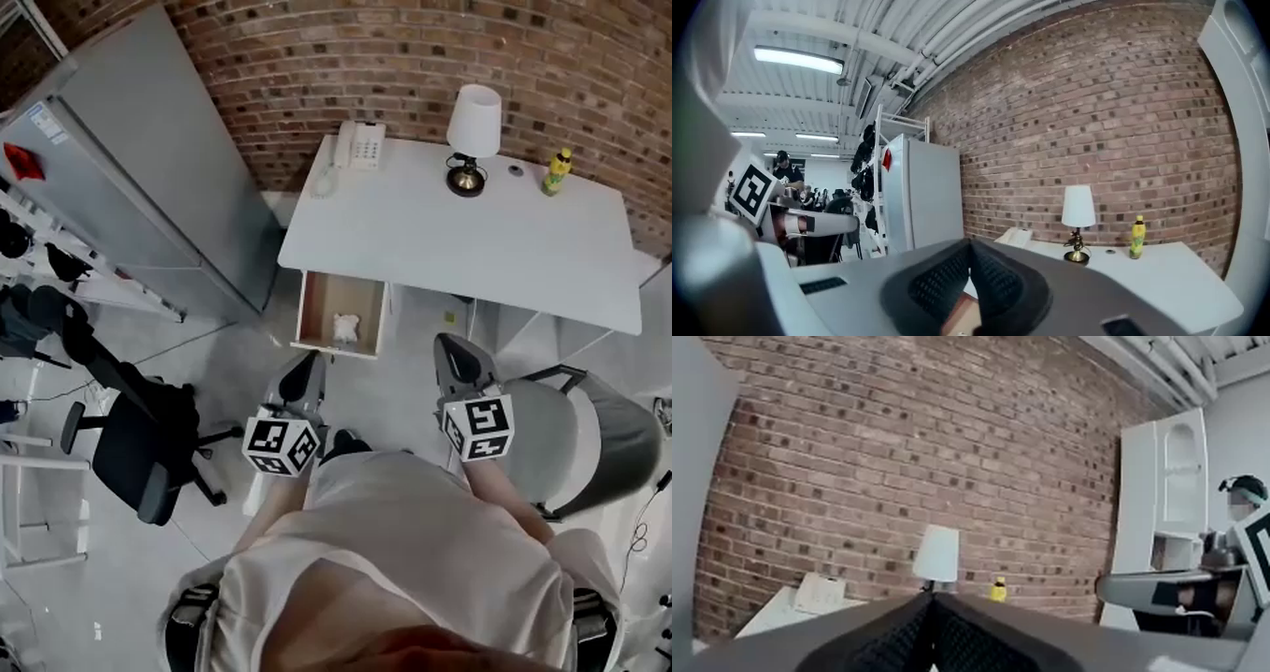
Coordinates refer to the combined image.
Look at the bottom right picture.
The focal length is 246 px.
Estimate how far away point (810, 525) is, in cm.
93.0
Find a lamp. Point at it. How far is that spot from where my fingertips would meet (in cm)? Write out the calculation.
Where the fingertips would meet: pixel (953, 590), depth ≈ 11.0 cm
Lamp: pixel (936, 549), depth ≈ 81.0 cm
Ahead = object depth − fingertip depth = 81.0 − 11.0 = 70.0 cm
Right of the fingertips ≈ -0.7 cm
Down from the fingertips ≈ 19.2 cm
Distance = √(ahead² + right² + down²) = √(70.0² + (-0.7)² + 19.2²) = 72.6 cm
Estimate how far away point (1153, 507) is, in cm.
120.5
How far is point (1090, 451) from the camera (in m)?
1.46
